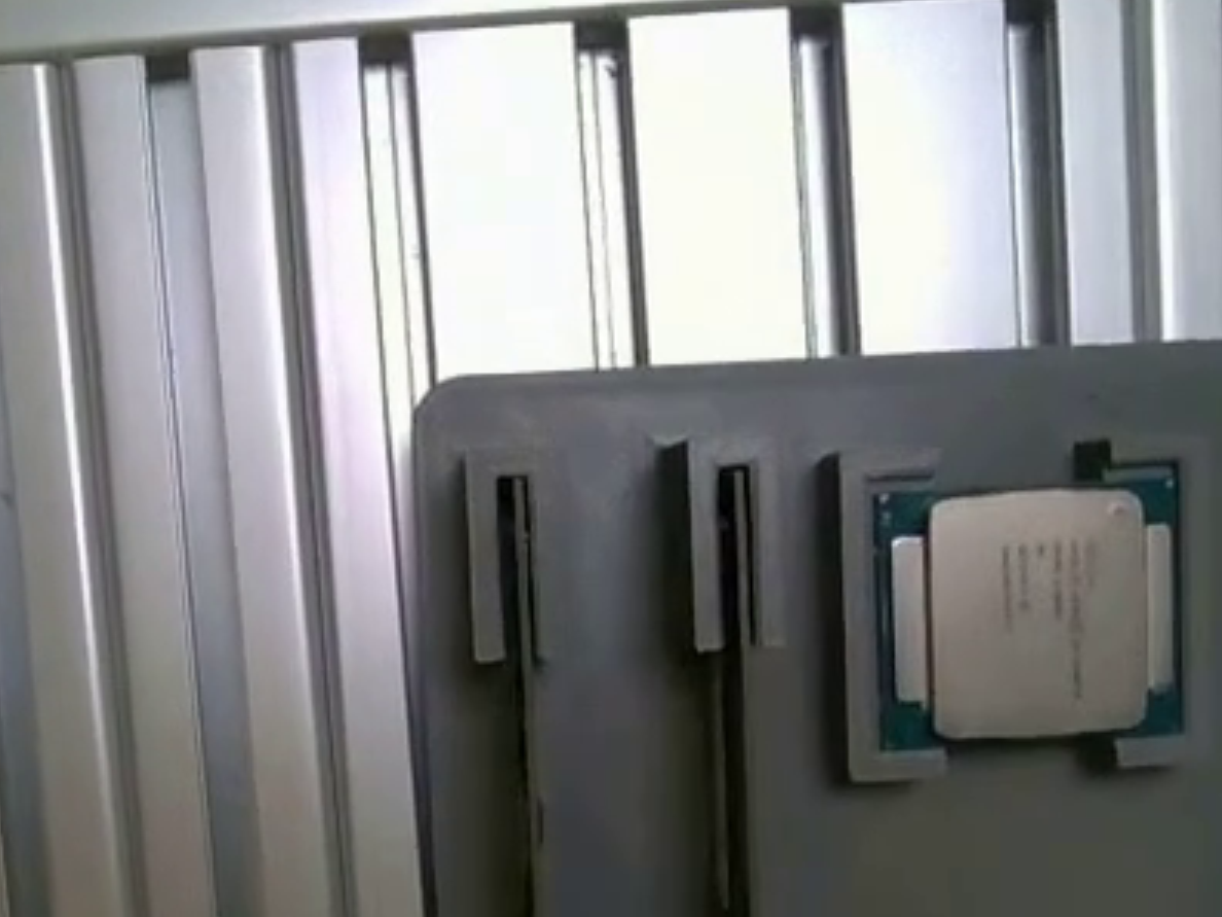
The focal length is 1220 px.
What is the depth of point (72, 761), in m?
0.229
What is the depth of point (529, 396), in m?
0.219
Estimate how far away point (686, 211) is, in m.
0.223
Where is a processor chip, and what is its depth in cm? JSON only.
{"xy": [1035, 572], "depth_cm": 20.6}
